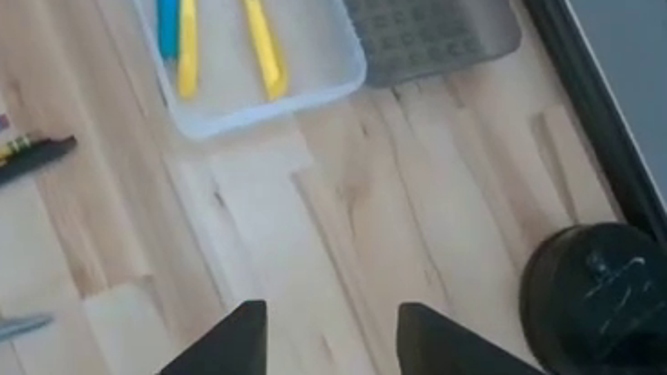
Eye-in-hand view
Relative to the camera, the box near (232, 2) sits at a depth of 41.4 cm.
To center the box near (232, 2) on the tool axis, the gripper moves 4.4 cm to the left and 5.6 cm up.
